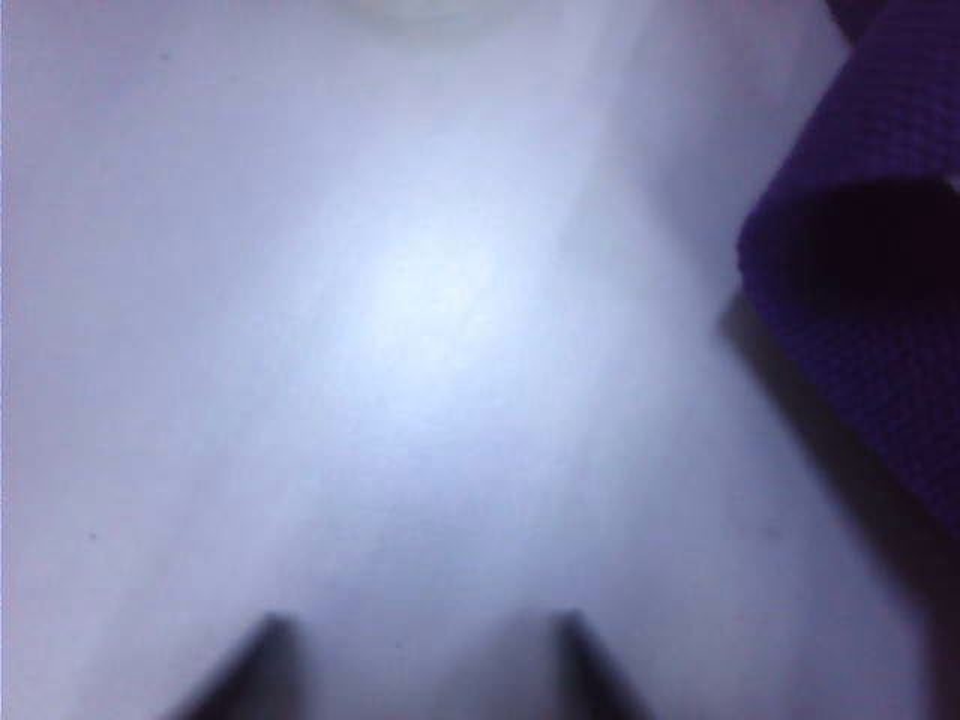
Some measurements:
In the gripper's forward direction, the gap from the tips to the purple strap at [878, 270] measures 2.5 cm.
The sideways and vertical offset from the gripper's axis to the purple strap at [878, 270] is 6.1 cm right and 4.3 cm up.
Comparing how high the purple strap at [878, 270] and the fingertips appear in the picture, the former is higher.
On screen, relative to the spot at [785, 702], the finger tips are higher.
